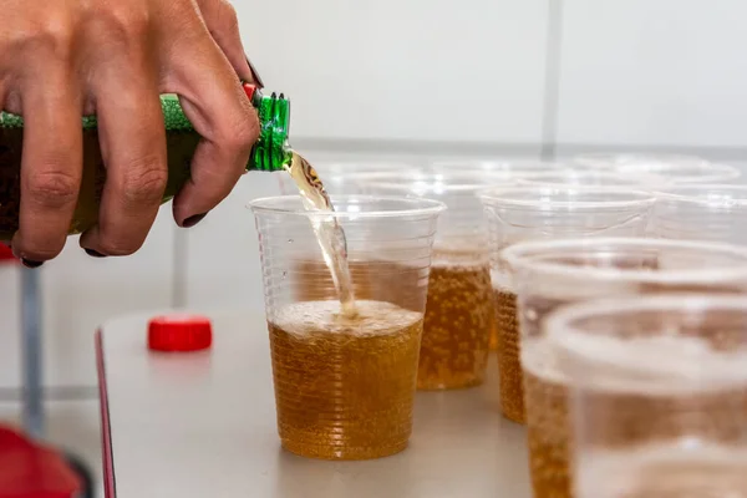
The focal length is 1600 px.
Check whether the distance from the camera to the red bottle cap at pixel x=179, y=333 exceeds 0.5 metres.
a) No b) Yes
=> b
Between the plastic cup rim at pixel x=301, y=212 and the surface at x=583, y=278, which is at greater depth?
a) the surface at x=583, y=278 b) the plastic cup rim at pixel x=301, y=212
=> b
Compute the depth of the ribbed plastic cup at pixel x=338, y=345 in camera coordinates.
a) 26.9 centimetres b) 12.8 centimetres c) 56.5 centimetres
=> c
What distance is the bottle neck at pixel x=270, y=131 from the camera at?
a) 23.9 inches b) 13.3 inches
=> a
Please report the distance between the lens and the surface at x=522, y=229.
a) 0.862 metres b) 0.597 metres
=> b
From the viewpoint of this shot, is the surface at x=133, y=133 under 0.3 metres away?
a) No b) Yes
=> a
